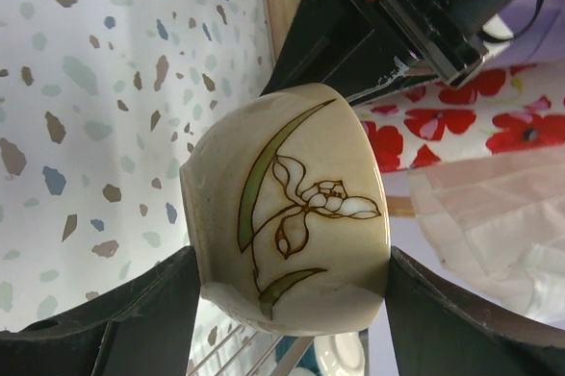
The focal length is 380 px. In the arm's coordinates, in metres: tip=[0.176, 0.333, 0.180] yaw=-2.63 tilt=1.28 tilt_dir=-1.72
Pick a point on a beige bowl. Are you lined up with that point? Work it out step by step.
Beige bowl: pixel (285, 211)
Spot straight below the gripper: (38, 236)
Gap right in the picture ≈ -0.022 m (measured parallel to the ground, though from here the point appears right of the landing spot)
Gap up in the picture ≈ 0.017 m
Picture right, in the arm's axes = (cos(yaw), sin(yaw)) = (cos(-2.63), sin(-2.63)) = (-0.872, -0.490)
Picture up, in the arm's axes = (-sin(yaw), cos(yaw)) = (0.490, -0.872)
Move = gap right × picture right + gap up × picture up = -0.022 × (-0.872, -0.490) + 0.017 × (0.490, -0.872) = (0.028, -0.004) m
Goal = tip + move = (0.176, 0.333) + (0.028, -0.004) = (0.204, 0.329) m
Distance to move = √(0.028² + (-0.004)²) = 0.028 m
Lined up (within 0.02 m)? 0.028 ≥ 0.02, so no
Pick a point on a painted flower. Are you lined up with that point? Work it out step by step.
Painted flower: pixel (527, 130)
Spot straight below the gripper: (38, 236)
Gap right in the picture ≈ 0.198 m
Gap up in the picture ≈ 0.075 m
Picture right, in the arm's axes = (cos(yaw), sin(yaw)) = (cos(-2.63), sin(-2.63)) = (-0.872, -0.490)
Picture up, in the arm's axes = (-sin(yaw), cos(yaw)) = (0.490, -0.872)
Move = gap right × picture right + gap up × picture up = 0.198 × (-0.872, -0.490) + 0.075 × (0.490, -0.872) = (-0.136, -0.162) m
Goal = tip + move = (0.176, 0.333) + (-0.136, -0.162) = (0.040, 0.171) m
Distance to move = √((-0.136)² + (-0.162)²) = 0.212 m
Lined up (within 0.02 m)? 0.212 ≥ 0.02, so no
